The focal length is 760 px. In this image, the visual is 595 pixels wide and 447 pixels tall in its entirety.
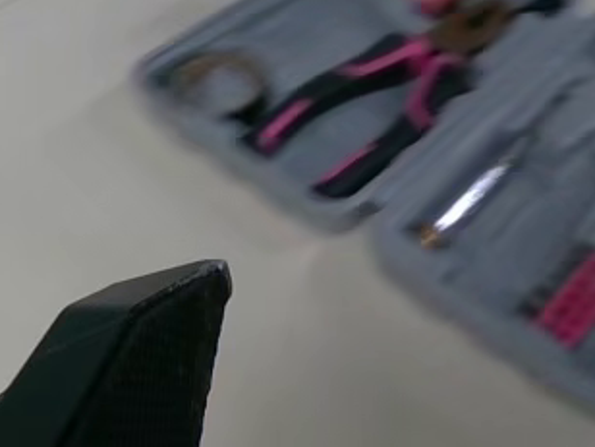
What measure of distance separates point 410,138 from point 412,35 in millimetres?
64

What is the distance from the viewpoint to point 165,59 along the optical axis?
341 mm

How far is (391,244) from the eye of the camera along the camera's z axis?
277mm

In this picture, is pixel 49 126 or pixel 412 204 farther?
pixel 49 126

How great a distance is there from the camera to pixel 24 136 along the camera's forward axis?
32.9cm

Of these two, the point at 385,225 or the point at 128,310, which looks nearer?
the point at 128,310

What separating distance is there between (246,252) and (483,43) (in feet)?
0.499

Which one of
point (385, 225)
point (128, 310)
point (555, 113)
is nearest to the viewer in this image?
point (128, 310)

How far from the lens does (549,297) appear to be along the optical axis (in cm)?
26.8

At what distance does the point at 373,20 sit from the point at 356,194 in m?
0.108

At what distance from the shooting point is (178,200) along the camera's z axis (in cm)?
30.6

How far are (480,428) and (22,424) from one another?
20.4 centimetres

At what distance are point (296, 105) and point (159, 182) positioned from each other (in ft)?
0.208

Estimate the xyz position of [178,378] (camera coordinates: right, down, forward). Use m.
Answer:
(-0.013, 0.017, 0.086)

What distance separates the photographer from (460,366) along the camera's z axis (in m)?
0.259

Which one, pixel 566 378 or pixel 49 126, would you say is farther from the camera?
pixel 49 126

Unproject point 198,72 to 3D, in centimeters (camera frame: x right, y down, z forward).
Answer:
(-4.2, -6.5, 34.0)

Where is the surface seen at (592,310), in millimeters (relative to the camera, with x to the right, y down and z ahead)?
(105, 31, 259)

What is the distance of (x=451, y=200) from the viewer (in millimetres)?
294

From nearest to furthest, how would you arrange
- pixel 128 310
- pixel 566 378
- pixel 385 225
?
1. pixel 128 310
2. pixel 566 378
3. pixel 385 225

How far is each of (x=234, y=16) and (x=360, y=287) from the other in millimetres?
151

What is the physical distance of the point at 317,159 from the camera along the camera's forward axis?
1.017ft

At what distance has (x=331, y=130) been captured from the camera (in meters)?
0.319
